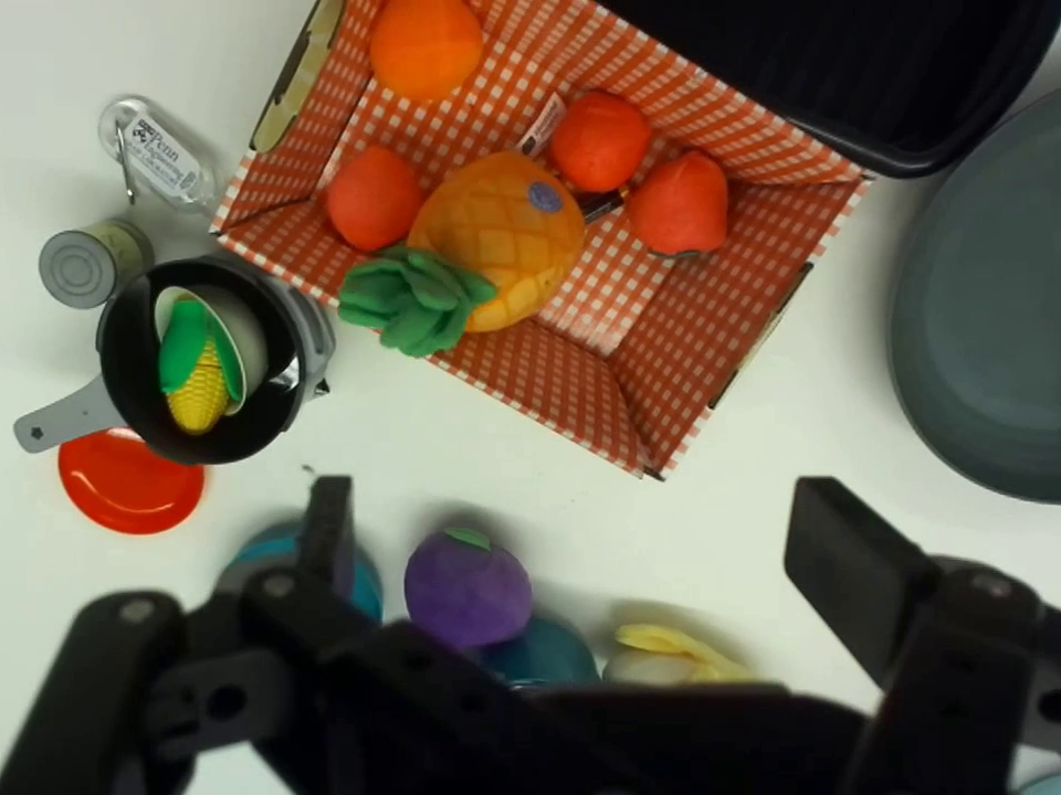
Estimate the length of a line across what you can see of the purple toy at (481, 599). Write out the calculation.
True size ≈ 8.4 cm
Edge pixels: (411, 557), (525, 625)
Size in the image = √((525 − 411)² + (625 − 557)²) = 133 px
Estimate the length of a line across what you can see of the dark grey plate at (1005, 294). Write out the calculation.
True size ≈ 21.4 cm
Edge pixels: (1002, 126), (1002, 491)
Size in the image = 491 − 126 = 365 px
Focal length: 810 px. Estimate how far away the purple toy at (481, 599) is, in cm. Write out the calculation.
Distance = focal length × true size ÷ size in the image = 810 × 8.4 ÷ 133 = 51.2 cm
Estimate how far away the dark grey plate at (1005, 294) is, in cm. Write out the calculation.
Distance = focal length × true size ÷ size in the image = 810 × 21.4 ÷ 365 = 47.5 cm
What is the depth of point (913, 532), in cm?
53.8
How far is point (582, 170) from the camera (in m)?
0.42
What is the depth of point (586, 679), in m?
0.53
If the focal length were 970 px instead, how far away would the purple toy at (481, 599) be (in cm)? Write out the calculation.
Distance = focal length × true size ÷ size in the image = 970 × 8.4 ÷ 133 = 61.3 cm
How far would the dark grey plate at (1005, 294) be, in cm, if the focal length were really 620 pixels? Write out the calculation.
Distance = focal length × true size ÷ size in the image = 620 × 21.4 ÷ 365 = 36.4 cm
